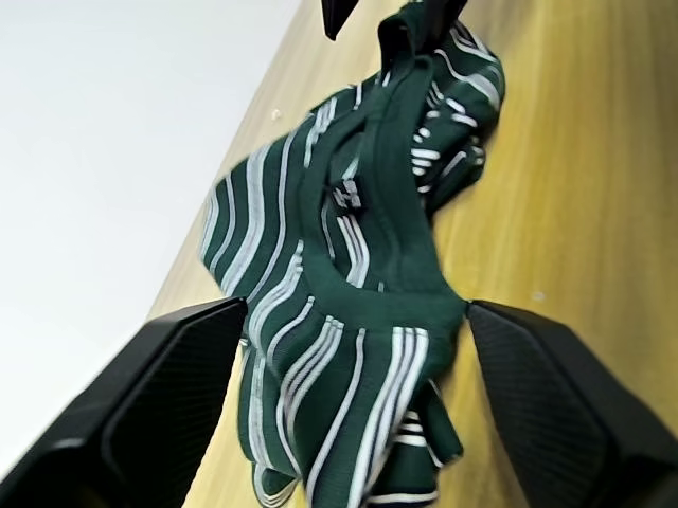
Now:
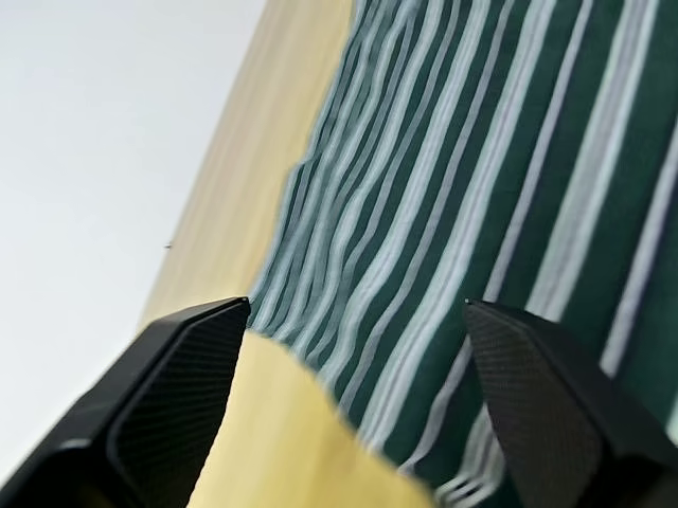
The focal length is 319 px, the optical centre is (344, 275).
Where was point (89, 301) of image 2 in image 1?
[41, 404]
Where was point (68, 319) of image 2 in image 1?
[18, 424]
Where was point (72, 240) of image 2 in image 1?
[30, 346]
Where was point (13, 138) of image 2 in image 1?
out of view
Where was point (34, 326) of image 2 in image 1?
out of view
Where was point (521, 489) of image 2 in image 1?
on the gripper
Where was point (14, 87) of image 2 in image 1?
out of view
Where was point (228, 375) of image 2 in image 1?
on the gripper
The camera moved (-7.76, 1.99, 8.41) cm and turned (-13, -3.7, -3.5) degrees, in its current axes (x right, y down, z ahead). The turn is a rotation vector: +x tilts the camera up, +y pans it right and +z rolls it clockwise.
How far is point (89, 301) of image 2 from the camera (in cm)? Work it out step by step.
Same point in image 1: (41, 404)
Lens distortion: small
With the camera's turn undone = (41, 404) rotated by (13, 3.7, 3.5) degrees = (88, 305)
Parallax in y = 305 - 301 = 4 px, too small to triangulate
Estimated depth ≈ 63.1 cm
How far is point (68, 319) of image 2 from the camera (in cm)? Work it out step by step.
Same point in image 1: (18, 424)
Lens distortion: small
With the camera's turn undone = (18, 424) rotated by (13, 3.7, 3.5) degrees = (71, 321)
Parallax in x = 71 - 68 = 3 px, too small to triangulate
Estimated depth ≈ 61.8 cm
